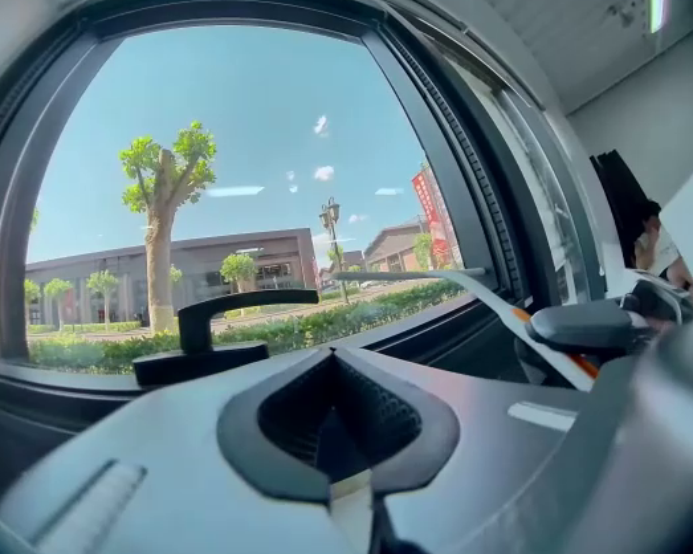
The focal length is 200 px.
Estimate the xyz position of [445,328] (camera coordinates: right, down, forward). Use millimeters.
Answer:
(93, 49, 179)

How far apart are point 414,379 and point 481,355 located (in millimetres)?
165

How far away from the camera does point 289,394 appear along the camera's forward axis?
0.074 metres

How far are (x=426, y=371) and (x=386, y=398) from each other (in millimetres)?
21

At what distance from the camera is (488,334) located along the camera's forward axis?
19.4cm

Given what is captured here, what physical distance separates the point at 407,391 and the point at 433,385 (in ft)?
0.037

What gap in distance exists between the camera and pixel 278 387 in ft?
0.229

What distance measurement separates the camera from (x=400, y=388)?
0.231 feet

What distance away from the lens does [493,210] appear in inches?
9.80

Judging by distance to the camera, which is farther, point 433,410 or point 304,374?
point 304,374

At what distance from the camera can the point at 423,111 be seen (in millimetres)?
283

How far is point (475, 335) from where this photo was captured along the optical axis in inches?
7.33

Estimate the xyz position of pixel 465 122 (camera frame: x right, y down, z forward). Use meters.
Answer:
(0.206, -0.251, 0.252)

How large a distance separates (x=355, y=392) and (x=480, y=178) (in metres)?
0.325

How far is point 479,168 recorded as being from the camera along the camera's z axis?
0.819 feet

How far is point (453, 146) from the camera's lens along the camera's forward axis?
26.6cm

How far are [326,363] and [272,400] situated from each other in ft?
0.115

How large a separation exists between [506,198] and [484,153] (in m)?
0.080

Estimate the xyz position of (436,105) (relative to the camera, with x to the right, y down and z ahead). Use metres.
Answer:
(0.165, -0.293, 0.261)
